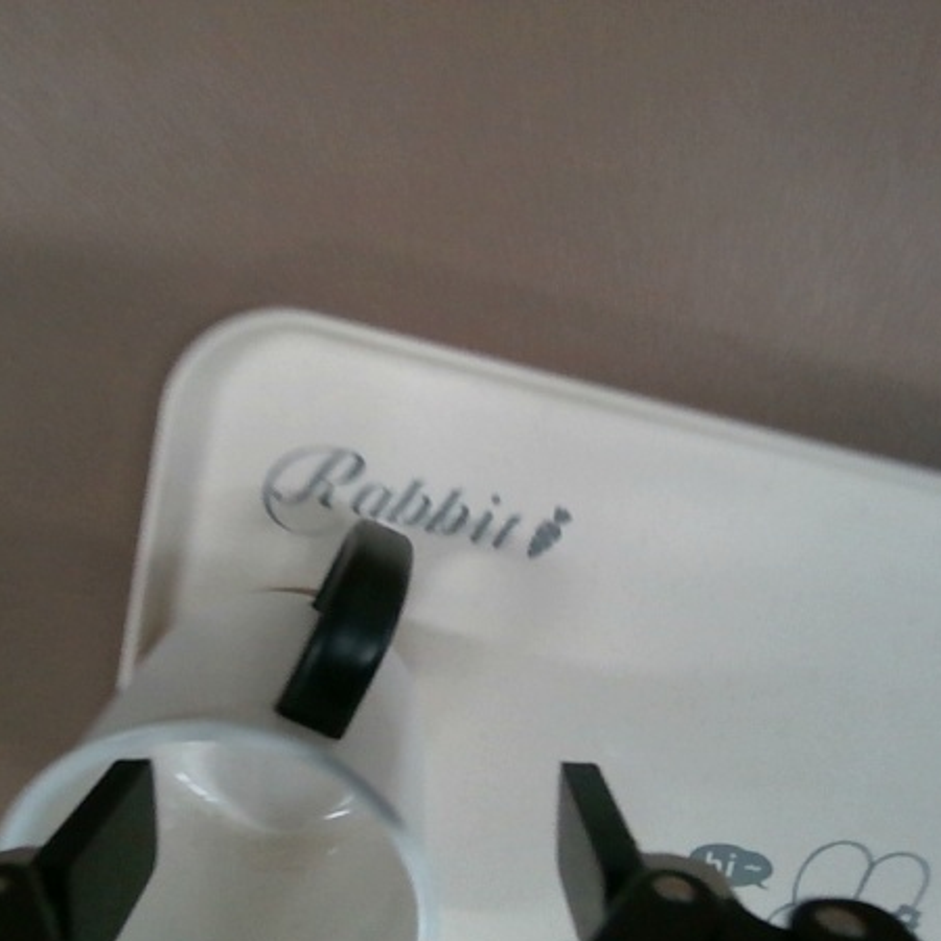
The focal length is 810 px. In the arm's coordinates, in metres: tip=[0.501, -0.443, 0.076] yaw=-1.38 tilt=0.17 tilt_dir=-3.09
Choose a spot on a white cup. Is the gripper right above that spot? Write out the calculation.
White cup: pixel (224, 889)
Spot straight below the gripper: (366, 735)
Gap right in the picture ≈ -0.044 m
Gap up in the picture ≈ -0.060 m
Picture right, in the arm's axes = (cos(yaw), sin(yaw)) = (cos(-1.38), sin(-1.38)) = (0.190, -0.982)
Picture up, in the arm's axes = (-sin(yaw), cos(yaw)) = (0.982, 0.190)
Move = gap right × picture right + gap up × picture up = -0.044 × (0.190, -0.982) + (-0.060) × (0.982, 0.190) = (-0.067, 0.032) m
New position = tip + move = (0.501, -0.443) + (-0.067, 0.032) = (0.434, -0.411) m
Length of the move = √((-0.067)² + 0.032²) = 0.074 m
Lined up (within 0.02 m)? 0.074 ≥ 0.02, so no
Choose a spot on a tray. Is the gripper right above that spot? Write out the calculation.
Tray: pixel (735, 628)
Spot straight below the gripper: (366, 735)
Gap right in the picture ≈ 0.106 m
Gap up in the picture ≈ 0.005 m
Picture right, in the arm's axes = (cos(yaw), sin(yaw)) = (cos(-1.38), sin(-1.38)) = (0.190, -0.982)
Picture up, in the arm's axes = (-sin(yaw), cos(yaw)) = (0.982, 0.190)
Move = gap right × picture right + gap up × picture up = 0.106 × (0.190, -0.982) + 0.005 × (0.982, 0.190) = (0.025, -0.103) m
New position = tip + move = (0.501, -0.443) + (0.025, -0.103) = (0.526, -0.546) m
Length of the move = √(0.025² + (-0.103)²) = 0.106 m
Lined up (within 0.02 m)? 0.106 ≥ 0.02, so no
